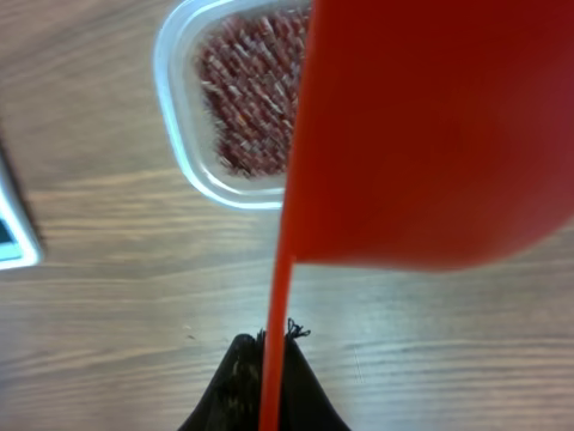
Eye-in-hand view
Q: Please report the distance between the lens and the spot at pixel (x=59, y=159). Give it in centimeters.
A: approximately 30.4cm
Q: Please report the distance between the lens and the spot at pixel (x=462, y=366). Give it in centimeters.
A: approximately 31.5cm
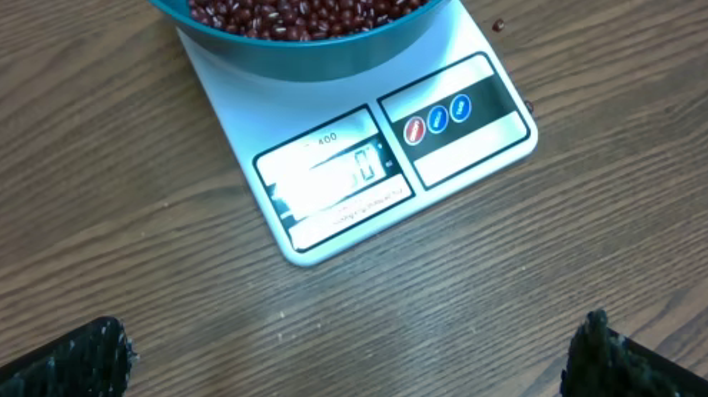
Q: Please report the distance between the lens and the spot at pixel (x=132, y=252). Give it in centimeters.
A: approximately 24.8cm
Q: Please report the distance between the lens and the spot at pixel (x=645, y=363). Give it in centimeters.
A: approximately 7.6cm
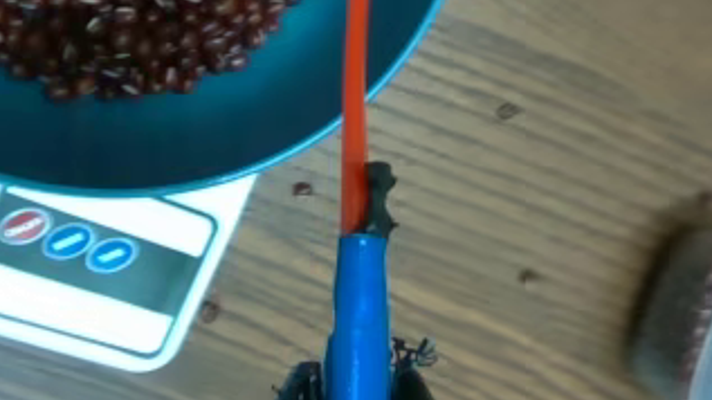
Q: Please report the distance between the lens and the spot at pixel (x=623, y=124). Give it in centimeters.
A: approximately 32.8cm
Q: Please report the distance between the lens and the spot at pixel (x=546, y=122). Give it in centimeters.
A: approximately 31.5cm
